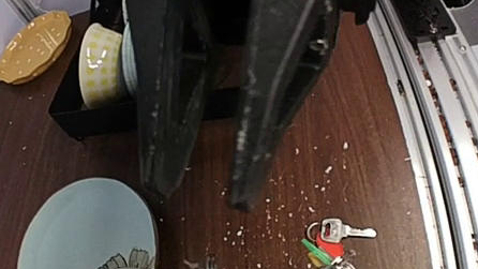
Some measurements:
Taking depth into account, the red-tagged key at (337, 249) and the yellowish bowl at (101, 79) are 0.32 meters apart.
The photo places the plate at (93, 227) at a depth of 0.39 meters.
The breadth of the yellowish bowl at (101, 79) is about 0.05 meters.
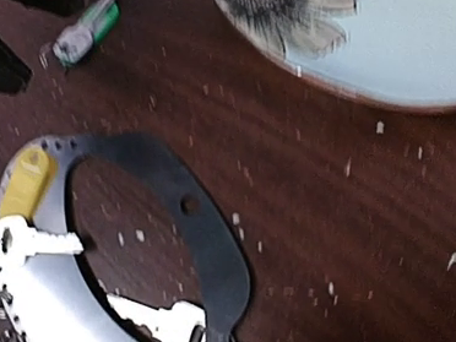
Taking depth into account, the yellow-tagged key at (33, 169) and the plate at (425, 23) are 0.21 meters apart.
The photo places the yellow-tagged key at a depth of 0.21 meters.
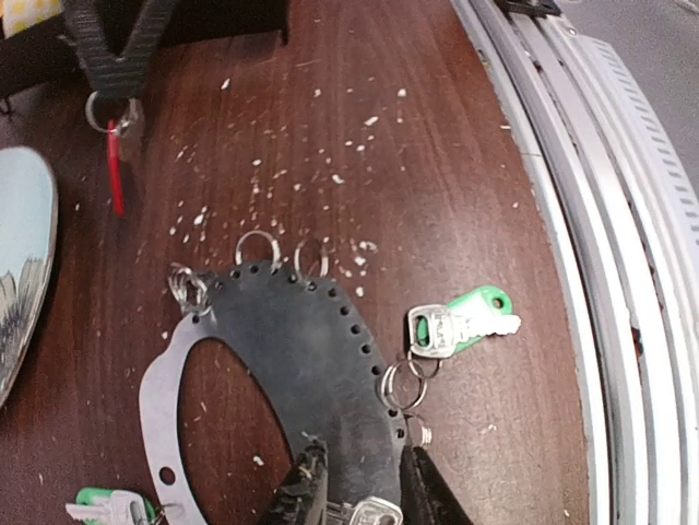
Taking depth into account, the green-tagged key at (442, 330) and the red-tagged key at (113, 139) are 0.16 meters apart.
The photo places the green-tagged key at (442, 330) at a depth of 0.16 meters.
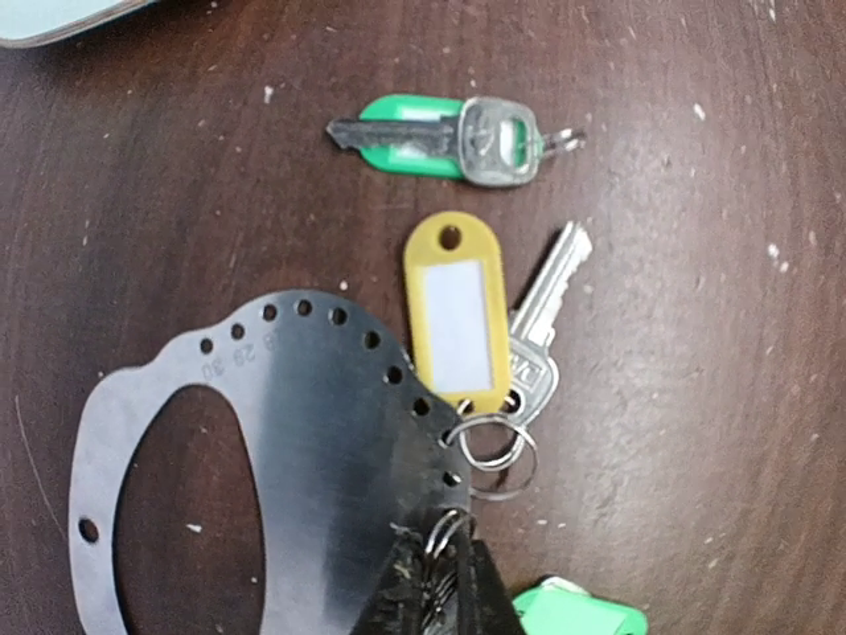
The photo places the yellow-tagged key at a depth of 0.10 meters.
